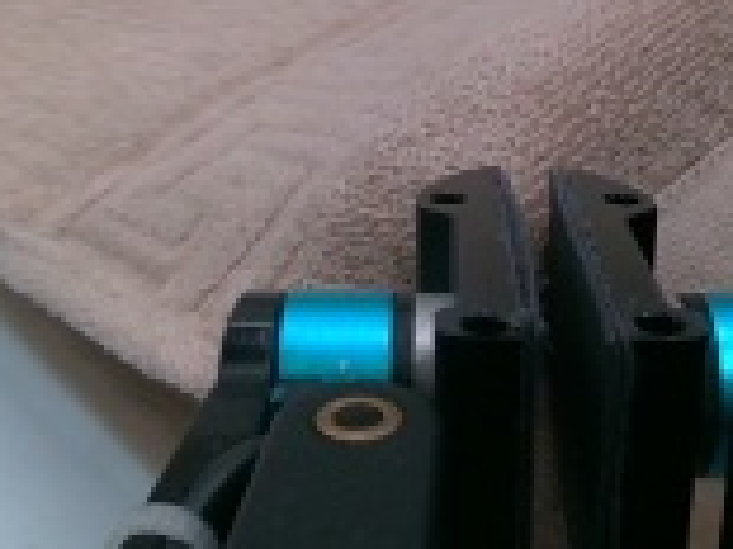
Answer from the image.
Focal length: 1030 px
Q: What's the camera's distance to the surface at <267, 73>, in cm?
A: approximately 20.5 centimeters
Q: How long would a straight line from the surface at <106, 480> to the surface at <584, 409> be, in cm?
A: approximately 11.4 centimeters
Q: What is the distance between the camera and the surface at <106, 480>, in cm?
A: approximately 17.9 centimeters
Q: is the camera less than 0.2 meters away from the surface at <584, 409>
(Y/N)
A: Y
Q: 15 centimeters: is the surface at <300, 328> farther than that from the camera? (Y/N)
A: N
